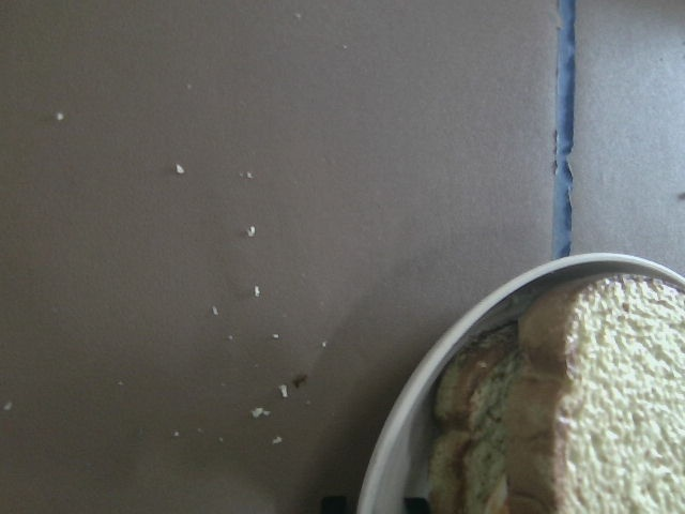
How distant is the spot at (573, 458) from the spot at (163, 413) in cm? Answer in JSON.
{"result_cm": 11}
need distance the spot at (394, 121) to the spot at (289, 133)
Report lengths in cm. Answer in JSON.
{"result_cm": 4}
Distance of the spot at (286, 299) relative to the spot at (426, 168) in cm? Answer in JSON.
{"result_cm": 7}
checking depth order, the spot at (289, 133) or the spot at (573, 458) nearer the camera? Answer in JSON.
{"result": "spot at (573, 458)"}
Guess how far the spot at (286, 299) is from the lens. Report lengths in cm. Answer in JSON.
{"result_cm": 16}
Give me the depth of the spot at (426, 168). Report lengths in cm. Answer in JSON.
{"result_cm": 18}
